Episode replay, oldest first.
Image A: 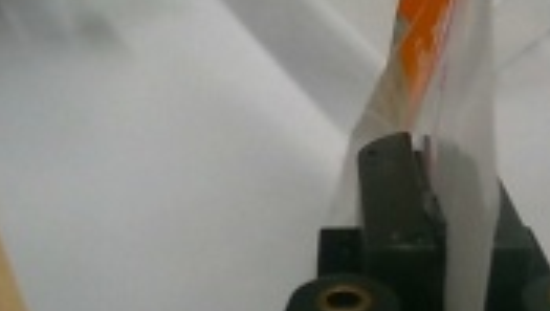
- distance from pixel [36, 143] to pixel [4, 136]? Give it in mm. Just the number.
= 17
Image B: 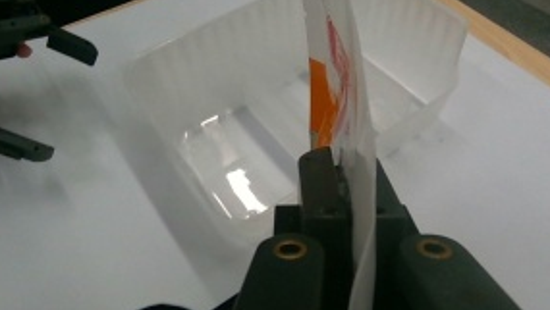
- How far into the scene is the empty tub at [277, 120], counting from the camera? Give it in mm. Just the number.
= 381
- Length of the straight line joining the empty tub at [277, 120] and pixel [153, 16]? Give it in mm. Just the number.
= 217
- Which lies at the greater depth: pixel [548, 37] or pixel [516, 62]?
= pixel [548, 37]
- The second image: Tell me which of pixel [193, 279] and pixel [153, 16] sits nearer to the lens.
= pixel [193, 279]
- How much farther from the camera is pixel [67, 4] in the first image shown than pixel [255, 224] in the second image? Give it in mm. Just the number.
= 82
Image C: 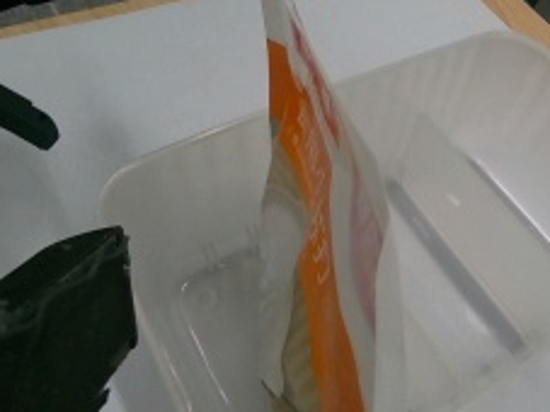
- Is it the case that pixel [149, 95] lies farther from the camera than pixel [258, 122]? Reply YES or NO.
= YES
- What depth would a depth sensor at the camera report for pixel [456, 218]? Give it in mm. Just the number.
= 283
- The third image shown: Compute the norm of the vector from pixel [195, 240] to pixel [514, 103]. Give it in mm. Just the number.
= 192
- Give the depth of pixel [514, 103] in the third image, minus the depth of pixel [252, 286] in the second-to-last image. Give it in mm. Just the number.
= 223
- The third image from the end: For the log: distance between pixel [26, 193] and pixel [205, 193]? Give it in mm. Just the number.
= 79
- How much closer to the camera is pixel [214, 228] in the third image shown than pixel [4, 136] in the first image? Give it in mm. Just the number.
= 53
